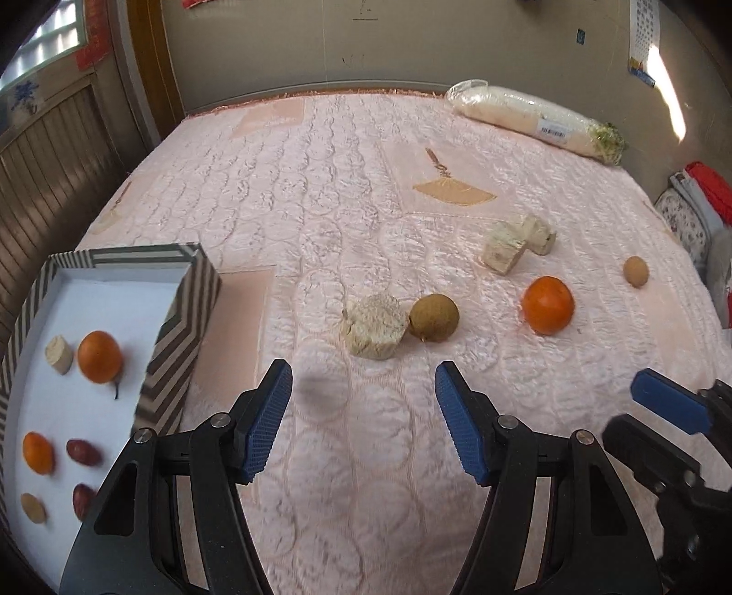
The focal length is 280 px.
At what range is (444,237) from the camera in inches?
7.46

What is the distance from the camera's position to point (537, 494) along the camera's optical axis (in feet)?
0.307

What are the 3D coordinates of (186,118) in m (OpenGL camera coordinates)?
(-0.352, 0.362, -0.397)

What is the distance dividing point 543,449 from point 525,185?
26.7 cm

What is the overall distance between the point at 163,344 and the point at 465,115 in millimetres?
450

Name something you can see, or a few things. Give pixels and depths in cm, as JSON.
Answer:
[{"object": "bedspread", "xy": [366, 192], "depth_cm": 21.8}, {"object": "box", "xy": [183, 321], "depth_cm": 12.2}]

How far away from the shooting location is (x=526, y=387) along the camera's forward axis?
128 millimetres

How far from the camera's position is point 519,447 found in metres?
0.062

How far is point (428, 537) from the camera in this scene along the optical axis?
0.088 metres

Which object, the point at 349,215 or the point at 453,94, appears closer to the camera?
the point at 349,215

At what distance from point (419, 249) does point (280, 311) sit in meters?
0.097

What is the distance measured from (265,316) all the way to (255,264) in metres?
0.042

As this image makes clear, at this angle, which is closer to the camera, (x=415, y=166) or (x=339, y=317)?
(x=339, y=317)

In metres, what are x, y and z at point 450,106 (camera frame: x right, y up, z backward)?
(0.146, 0.317, -0.369)

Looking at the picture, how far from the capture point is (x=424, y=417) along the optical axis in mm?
122

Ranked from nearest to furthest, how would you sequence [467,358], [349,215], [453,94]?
1. [467,358]
2. [349,215]
3. [453,94]

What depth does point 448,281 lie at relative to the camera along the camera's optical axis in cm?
16.8

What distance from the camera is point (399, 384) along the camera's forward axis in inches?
5.20
